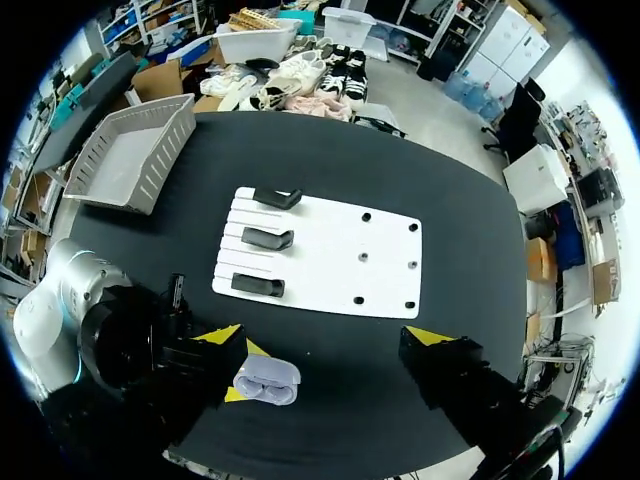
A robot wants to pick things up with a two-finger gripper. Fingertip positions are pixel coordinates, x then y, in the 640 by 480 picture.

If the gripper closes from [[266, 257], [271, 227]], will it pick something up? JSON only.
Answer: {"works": true}

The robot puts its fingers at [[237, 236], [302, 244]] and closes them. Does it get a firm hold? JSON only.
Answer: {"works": true}

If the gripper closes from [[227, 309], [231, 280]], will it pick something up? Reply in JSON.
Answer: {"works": false, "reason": "finger_hits_object"}

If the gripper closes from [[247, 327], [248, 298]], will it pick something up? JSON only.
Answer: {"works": false, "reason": "misses"}

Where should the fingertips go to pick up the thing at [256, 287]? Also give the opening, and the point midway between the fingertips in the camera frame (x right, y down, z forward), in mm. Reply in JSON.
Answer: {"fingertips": [[257, 302], [262, 270]], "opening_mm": 42, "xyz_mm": [-83, 45, 260]}

